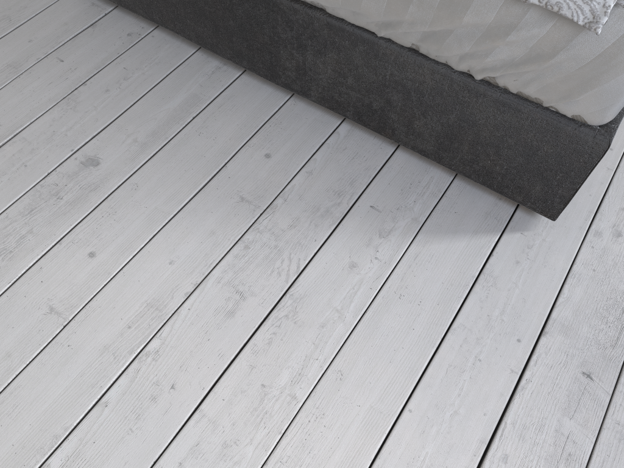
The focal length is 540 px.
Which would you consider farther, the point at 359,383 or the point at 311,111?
the point at 311,111

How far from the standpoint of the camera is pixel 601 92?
102 centimetres

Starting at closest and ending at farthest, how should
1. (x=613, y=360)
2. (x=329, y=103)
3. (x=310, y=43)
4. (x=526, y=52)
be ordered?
(x=526, y=52)
(x=613, y=360)
(x=310, y=43)
(x=329, y=103)

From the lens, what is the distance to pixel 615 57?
971 mm

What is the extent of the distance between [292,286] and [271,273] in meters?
0.06

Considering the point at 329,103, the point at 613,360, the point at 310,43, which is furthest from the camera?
the point at 329,103

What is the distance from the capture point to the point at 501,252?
1299 millimetres

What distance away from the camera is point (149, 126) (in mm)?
1486

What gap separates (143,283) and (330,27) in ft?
2.41

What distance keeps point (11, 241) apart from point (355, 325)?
2.73 feet

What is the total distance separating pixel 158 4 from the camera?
5.17 ft

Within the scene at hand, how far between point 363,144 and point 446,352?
1.98ft

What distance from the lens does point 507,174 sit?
128 centimetres

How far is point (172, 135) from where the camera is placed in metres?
1.47

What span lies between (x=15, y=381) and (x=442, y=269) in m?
0.95

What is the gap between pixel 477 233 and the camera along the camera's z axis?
52.1 inches

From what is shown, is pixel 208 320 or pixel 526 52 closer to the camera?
pixel 526 52

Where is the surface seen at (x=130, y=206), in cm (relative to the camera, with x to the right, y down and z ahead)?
(-45, -6, 134)

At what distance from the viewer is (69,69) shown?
1594mm

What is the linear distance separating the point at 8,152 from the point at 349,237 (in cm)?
92

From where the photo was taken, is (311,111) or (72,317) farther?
(311,111)

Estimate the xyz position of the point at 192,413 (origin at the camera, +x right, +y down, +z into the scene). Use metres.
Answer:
(-0.24, 0.37, 1.09)

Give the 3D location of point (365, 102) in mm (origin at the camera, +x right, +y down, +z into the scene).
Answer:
(138, -331, 1382)
